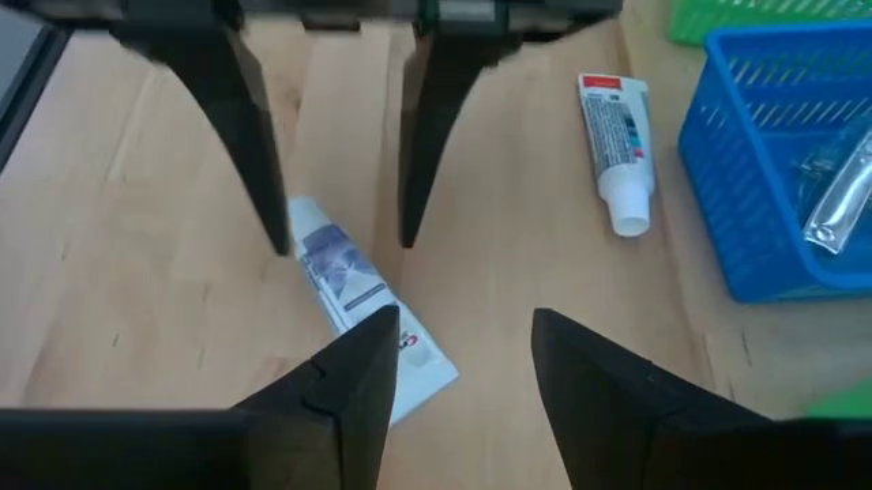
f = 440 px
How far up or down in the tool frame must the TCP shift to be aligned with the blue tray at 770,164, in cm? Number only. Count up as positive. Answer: +3.0
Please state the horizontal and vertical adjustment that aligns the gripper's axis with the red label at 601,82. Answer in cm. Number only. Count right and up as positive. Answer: +8.2, +5.6
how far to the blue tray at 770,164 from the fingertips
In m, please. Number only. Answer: 0.125
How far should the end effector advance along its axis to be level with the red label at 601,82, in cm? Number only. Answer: 16.2
